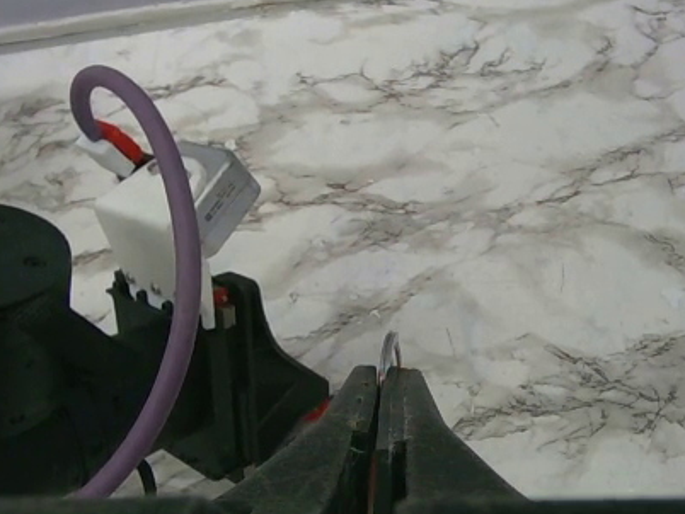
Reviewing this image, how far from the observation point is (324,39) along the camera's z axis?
0.58 meters

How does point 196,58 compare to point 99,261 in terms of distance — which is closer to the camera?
point 99,261

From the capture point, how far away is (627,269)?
0.41 meters

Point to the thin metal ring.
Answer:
[389,346]

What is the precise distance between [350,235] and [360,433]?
37.3 centimetres

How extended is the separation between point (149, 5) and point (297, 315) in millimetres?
368

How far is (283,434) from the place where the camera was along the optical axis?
358mm

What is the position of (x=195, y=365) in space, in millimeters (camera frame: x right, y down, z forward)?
(-63, 47, 296)

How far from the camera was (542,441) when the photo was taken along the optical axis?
370 millimetres

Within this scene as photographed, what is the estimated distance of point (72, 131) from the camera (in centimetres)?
58.5

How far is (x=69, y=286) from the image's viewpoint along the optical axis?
0.728 feet

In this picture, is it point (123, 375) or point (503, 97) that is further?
point (503, 97)

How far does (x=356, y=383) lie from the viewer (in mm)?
130

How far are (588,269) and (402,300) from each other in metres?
0.12

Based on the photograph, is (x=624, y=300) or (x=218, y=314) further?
(x=624, y=300)

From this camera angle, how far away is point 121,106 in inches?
23.24

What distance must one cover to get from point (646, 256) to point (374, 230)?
0.18m

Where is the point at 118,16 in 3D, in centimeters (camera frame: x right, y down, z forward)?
(-20.3, -21.9, 64.9)
